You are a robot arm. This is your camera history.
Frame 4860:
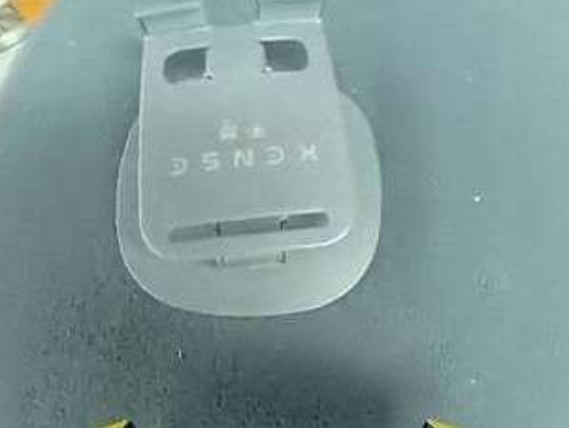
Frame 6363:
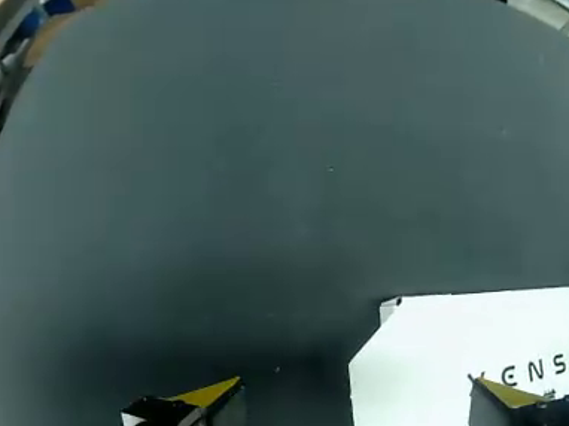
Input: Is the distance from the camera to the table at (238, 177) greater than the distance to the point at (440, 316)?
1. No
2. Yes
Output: 2
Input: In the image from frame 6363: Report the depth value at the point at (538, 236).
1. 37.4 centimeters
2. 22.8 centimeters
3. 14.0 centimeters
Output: 2
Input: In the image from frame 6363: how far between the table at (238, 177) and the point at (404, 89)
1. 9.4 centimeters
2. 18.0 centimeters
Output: 2
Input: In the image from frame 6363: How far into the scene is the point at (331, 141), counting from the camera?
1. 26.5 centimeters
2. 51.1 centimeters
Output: 1
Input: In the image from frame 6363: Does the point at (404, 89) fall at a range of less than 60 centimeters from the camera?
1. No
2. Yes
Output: 2
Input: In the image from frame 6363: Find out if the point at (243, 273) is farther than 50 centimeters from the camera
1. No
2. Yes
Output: 1
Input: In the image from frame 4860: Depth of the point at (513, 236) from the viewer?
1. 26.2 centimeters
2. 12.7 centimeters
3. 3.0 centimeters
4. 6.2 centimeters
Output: 2
